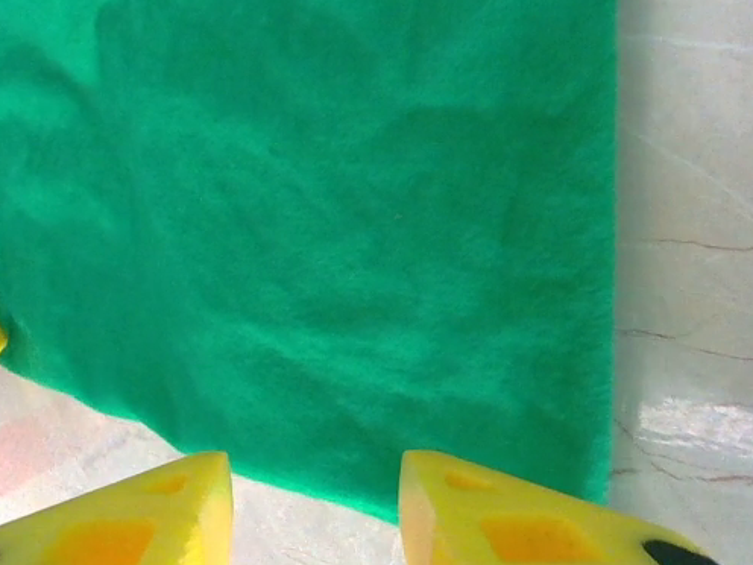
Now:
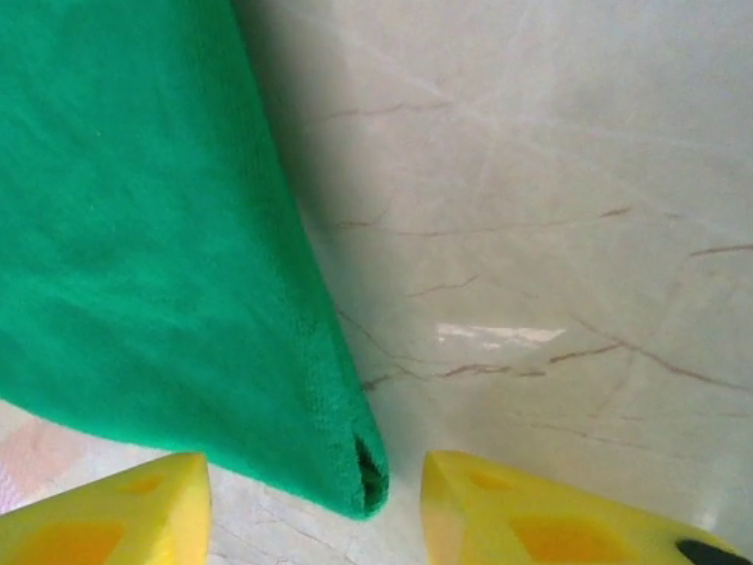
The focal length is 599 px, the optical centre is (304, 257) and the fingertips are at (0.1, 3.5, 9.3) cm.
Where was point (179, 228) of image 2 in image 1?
[464, 315]
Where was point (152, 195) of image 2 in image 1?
[443, 281]
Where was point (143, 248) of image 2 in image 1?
[400, 321]
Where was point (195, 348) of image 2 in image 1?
[421, 418]
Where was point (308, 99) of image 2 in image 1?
[639, 222]
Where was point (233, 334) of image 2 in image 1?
[478, 415]
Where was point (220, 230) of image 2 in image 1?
[526, 328]
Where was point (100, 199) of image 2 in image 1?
[366, 270]
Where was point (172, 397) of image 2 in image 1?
[376, 459]
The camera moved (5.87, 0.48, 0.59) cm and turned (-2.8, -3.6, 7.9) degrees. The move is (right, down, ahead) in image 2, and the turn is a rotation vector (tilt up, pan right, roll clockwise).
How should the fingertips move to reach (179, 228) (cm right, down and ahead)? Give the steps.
Match in image 1: (464, 315)
Lens distortion: small
Without the rotation = (464, 315) rotated by (2.8, 3.6, -7.9) degrees = (509, 261)
Shift in x = 509 - 179 = 330 px
Pixels from centre = 509 - 304 = 205 px
Depth = (focal length * move right - pixels from centre * move ahead) / shift = (599 * 5.87 - 205 * 0.59) / 330 = (3516.13 - 120.95) / 330 = 3395.18 / 330 = 10.3 cm
Right of the camera = (x - centre x) * depth / focal length = (179 - 304) * 10.3 / 599 = -2.1 cm
Down from the camera = (y - centre y) * depth / focal length = (228 - 257) * 10.3 / 599 = -0.5 cm
Offset = (right, down, depth) - fingertips = (-2.1, -0.5, 10.3) - (0.1, 3.5, 9.3) = (-2.2, -4.0, 1.0) cm
Would the fingertips close on that exact spot? no
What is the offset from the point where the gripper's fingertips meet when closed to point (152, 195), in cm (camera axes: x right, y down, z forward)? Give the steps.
Match in image 1: (443, 281)
Lens distortion: small
Without the rotation = (443, 281) rotated by (2.8, 3.6, -7.9) degrees = (483, 230)
Shift in x = 483 - 152 = 331 px
Pixels from centre = 483 - 304 = 179 px
Depth = (focal length * move right - pixels from centre * move ahead) / shift = (599 * 5.87 - 179 * 0.59) / 331 = (3516.13 - 105.61) / 331 = 3410.52 / 331 = 10.3 cm
Right of the camera = (x - centre x) * depth / focal length = (152 - 304) * 10.3 / 599 = -2.6 cm
Down from the camera = (y - centre y) * depth / focal length = (195 - 257) * 10.3 / 599 = -1.1 cm
Offset = (right, down, depth) - fingertips = (-2.6, -1.1, 10.3) - (0.1, 3.5, 9.3) = (-2.7, -4.6, 1.0) cm
Would the fingertips close on that exact spot? no
